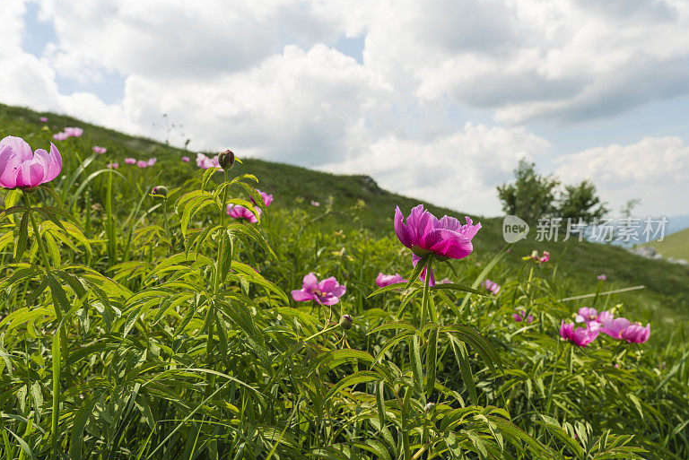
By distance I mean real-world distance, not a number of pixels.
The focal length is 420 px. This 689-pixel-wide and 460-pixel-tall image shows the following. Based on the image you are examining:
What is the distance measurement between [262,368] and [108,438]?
470mm

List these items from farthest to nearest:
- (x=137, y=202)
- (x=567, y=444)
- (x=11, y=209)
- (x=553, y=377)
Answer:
(x=137, y=202), (x=553, y=377), (x=567, y=444), (x=11, y=209)

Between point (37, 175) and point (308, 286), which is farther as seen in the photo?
point (308, 286)

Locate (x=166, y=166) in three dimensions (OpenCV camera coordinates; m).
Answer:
(-1.91, -0.68, 4.52)

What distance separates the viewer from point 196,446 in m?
1.23

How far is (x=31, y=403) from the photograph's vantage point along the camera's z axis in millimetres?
1210

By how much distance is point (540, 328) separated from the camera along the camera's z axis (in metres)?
2.22

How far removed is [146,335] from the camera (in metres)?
1.26

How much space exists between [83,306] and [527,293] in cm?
200

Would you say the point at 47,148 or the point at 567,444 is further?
the point at 47,148

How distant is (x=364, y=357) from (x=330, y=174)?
54.2 feet

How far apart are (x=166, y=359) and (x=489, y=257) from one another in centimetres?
427

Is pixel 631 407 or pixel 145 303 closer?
pixel 145 303

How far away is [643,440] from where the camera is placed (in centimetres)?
155

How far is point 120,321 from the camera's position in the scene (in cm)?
128

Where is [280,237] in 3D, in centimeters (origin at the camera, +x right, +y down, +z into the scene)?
(-52, 6, 342)

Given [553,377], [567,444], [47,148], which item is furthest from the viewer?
[47,148]

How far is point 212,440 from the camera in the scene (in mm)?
1092

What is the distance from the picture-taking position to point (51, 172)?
1110 mm

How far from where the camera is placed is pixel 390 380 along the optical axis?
1077 mm

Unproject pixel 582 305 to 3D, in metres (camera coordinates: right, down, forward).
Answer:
(2.30, 0.73, 4.09)

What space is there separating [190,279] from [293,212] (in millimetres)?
3616

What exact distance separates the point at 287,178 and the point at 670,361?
9707 mm
